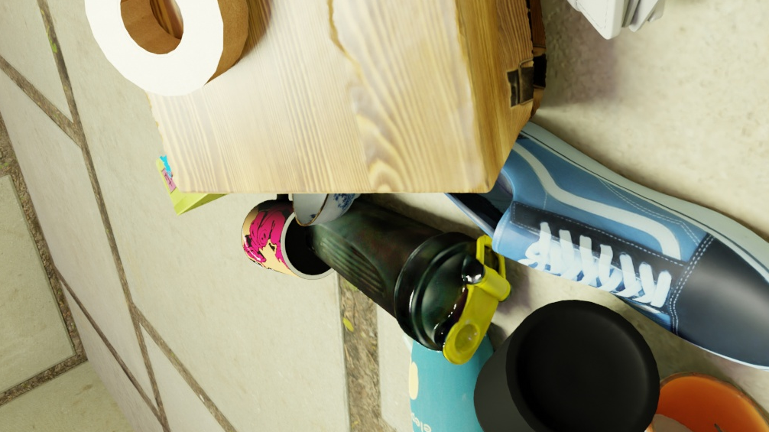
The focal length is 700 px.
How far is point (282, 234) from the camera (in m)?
0.741
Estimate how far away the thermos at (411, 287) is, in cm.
62.0
